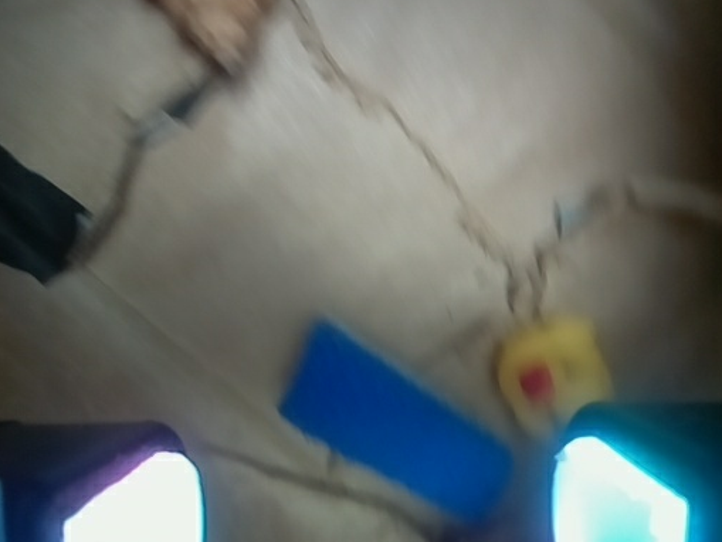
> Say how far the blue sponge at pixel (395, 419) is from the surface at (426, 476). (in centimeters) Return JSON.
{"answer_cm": 2.1}
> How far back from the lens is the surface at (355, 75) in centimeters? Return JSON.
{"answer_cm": 13.1}
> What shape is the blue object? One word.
Rectangular
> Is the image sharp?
No, it's blurry
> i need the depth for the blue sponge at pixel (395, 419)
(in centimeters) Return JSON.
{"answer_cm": 12.6}
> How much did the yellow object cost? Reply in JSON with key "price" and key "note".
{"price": null, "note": "can't tell from the photo"}
